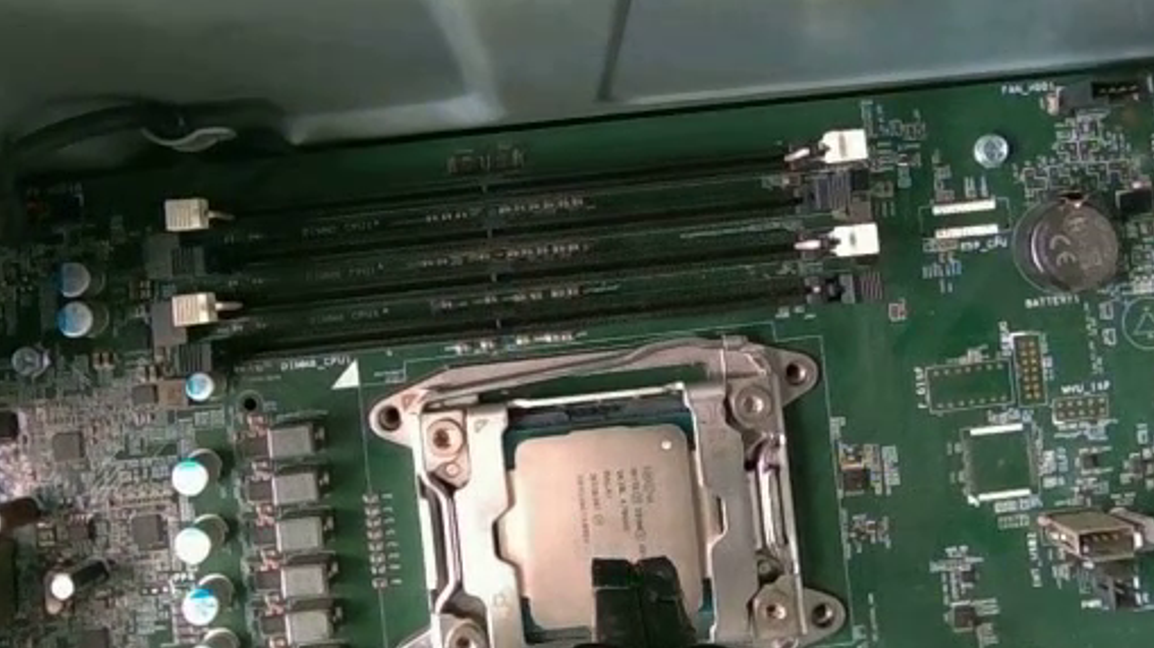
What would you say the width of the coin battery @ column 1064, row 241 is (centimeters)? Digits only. 2.3
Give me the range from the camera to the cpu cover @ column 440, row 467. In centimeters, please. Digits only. 20.2
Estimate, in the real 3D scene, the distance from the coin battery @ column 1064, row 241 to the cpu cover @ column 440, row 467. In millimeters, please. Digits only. 151
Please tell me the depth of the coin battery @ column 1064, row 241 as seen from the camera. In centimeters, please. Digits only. 20.4
